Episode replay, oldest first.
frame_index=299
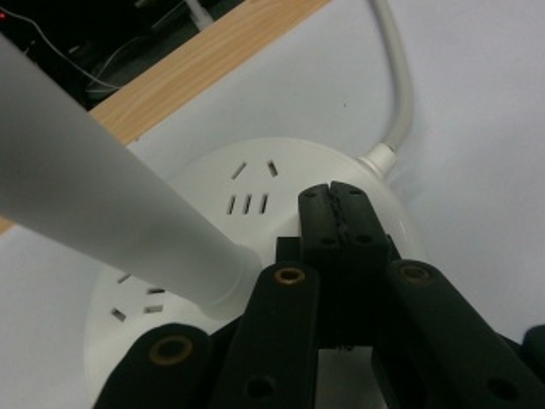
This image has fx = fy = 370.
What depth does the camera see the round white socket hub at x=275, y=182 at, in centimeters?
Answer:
Approximately 13.2 centimetres.
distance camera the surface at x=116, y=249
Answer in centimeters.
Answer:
Approximately 7.8 centimetres.
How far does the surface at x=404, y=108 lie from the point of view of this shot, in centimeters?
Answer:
Approximately 16.0 centimetres.
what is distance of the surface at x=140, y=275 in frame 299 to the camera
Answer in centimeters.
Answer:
Approximately 8.9 centimetres.
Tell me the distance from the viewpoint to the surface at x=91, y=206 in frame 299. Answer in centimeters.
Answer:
Approximately 6.8 centimetres.
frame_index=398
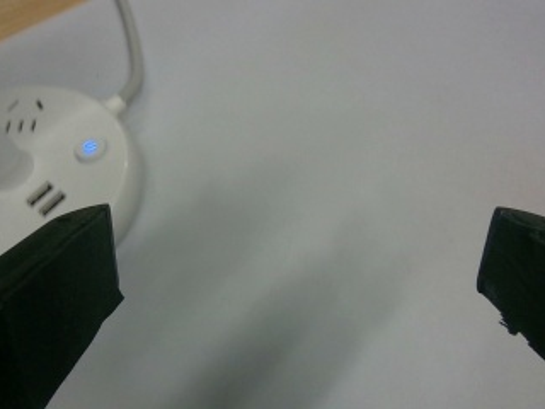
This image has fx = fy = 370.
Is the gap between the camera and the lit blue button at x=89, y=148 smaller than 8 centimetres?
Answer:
No.
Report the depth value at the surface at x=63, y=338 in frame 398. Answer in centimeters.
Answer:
Approximately 6.8 centimetres.
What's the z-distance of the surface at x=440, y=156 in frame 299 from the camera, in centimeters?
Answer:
Approximately 14.4 centimetres.
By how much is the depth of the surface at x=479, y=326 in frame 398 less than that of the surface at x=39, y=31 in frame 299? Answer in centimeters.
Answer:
121.1 centimetres.
